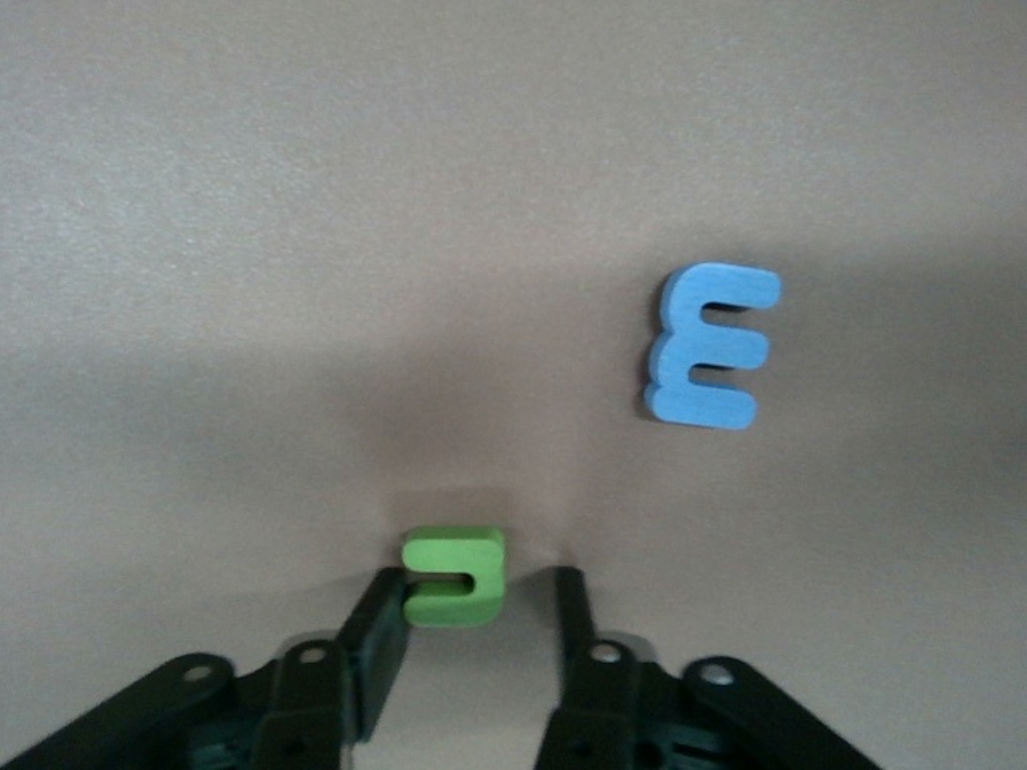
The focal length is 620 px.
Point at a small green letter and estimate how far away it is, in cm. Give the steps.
Pixel: (472, 552)
Edges: (454, 526), (454, 626)
Size in the image = 626 − 526 = 100 px
Physical size ≈ 2.3 cm
Distance from the camera = focal length × physical size ÷ size in the image = 620 × 2.3 ÷ 100 = 14.3 cm
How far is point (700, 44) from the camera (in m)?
0.132
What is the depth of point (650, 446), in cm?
14.9
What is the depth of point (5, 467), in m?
0.146
